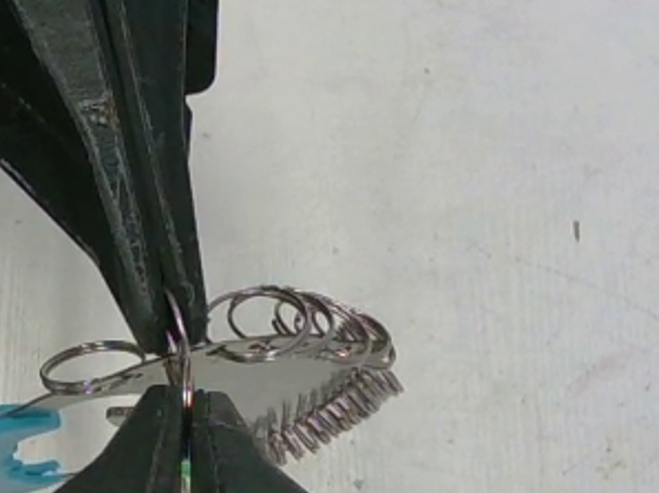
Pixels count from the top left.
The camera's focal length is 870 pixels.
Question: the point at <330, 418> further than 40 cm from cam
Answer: No.

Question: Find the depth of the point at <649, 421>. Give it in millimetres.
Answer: Around 465 mm.

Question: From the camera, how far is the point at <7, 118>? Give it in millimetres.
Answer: Around 192 mm.

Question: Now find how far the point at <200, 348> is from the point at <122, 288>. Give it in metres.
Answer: Around 0.019 m.

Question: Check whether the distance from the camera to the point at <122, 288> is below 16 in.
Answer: Yes.

